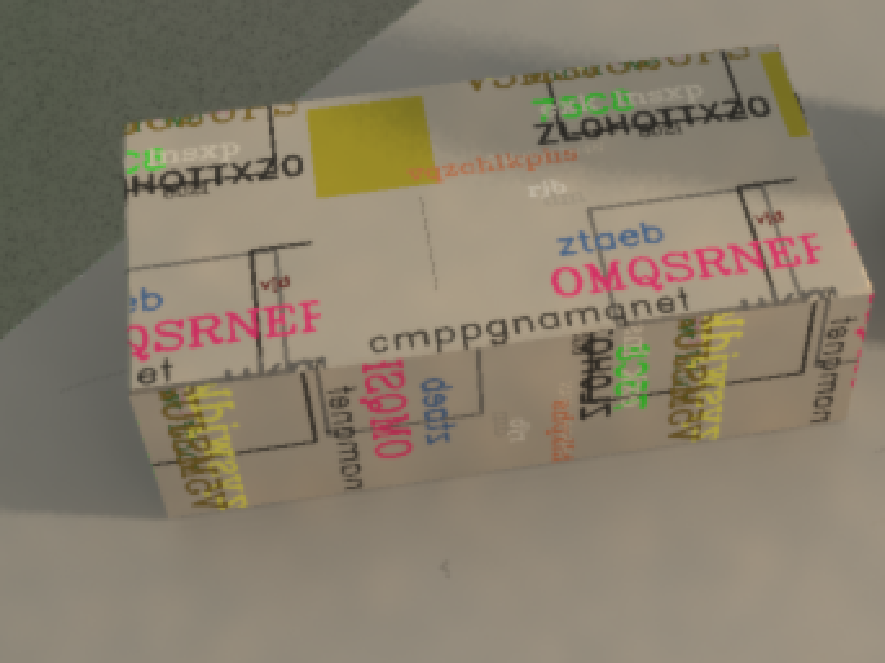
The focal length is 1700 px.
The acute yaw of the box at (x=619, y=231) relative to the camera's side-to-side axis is 8°.
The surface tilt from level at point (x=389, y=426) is 90°.
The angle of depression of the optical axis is 50°.
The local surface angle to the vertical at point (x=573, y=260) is 90°.
